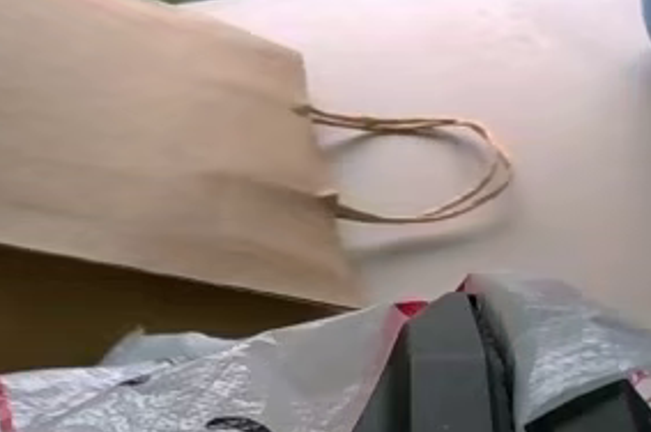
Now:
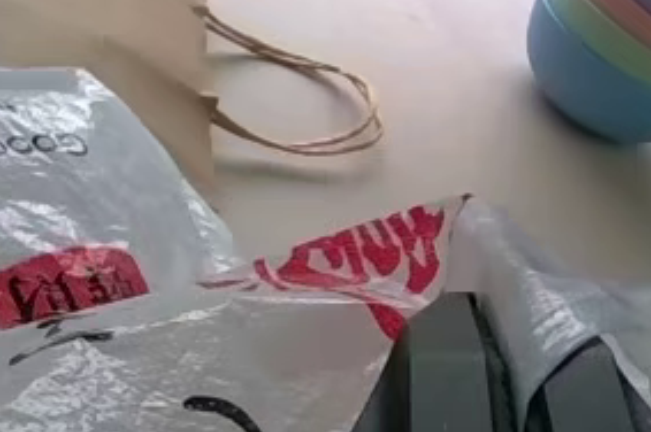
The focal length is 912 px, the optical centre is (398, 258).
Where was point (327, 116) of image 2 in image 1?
[454, 172]
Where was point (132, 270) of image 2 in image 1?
hidden
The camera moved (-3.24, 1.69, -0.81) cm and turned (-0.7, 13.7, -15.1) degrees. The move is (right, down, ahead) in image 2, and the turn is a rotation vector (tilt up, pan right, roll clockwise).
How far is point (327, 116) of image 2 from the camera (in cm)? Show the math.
In image 1: (454, 172)
Lens distortion: small
Without the rotation = (454, 172) rotated by (0.7, -13.7, 15.1) degrees = (259, 149)
Parallax in x = 259 - 327 = -68 px
Pixels from centre = 259 - 398 = -139 px
Depth = (focal length * move right - pixels from centre * move ahead) / parallax = (912 * (-3.24) - (-139) * (-0.81)) / (-68) = (-2954.88 - 112.59) / (-68) = -3067.47 / (-68) = 45.1 cm
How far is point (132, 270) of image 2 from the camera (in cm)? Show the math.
In image 1: hidden, so can't triangulate
Depth by eye ~ 20.7 cm
